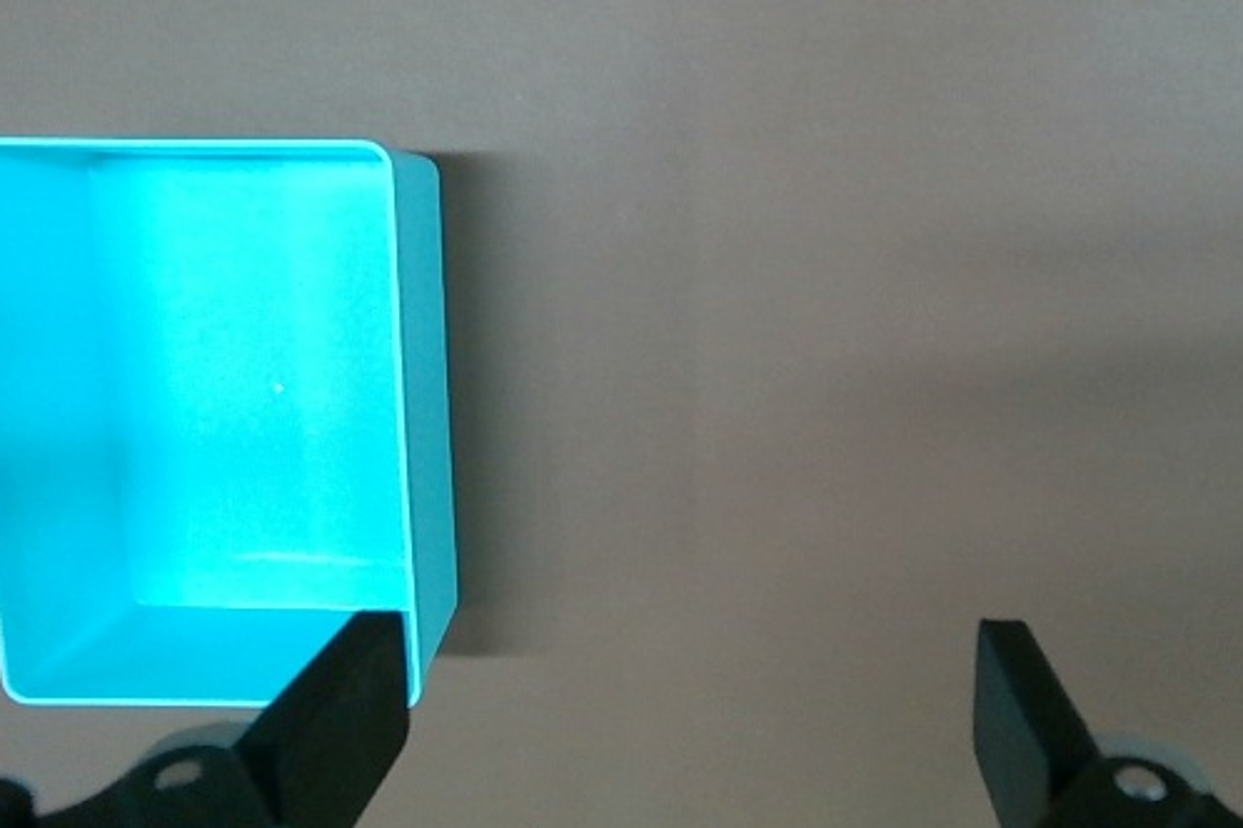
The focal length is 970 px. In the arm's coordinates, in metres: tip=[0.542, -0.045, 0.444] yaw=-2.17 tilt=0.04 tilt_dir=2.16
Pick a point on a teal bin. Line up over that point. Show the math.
Teal bin: pixel (420, 402)
Where the gripper would land: (748, 322)
Error right in the picture: about -0.190 m
Error up in the picture: about -0.036 m
Picture right, in the arm's axes = (cos(yaw), sin(yaw)) = (cos(-2.17), sin(-2.17)) = (-0.564, -0.826)
Picture up, in the arm's axes = (-sin(yaw), cos(yaw)) = (0.826, -0.564)
Move = error right * picture right + error up * picture up = -0.190 * (-0.564, -0.826) + (-0.036) * (0.826, -0.564) = (0.077, 0.177) m
New position = tip + move = (0.542, -0.045) + (0.077, 0.177) = (0.619, 0.132) m
Distance to move = sqrt(0.077^2 + 0.177^2) = 0.193 m
Lined up before the move (within 0.02 m)? 0.193 >= 0.02, so no
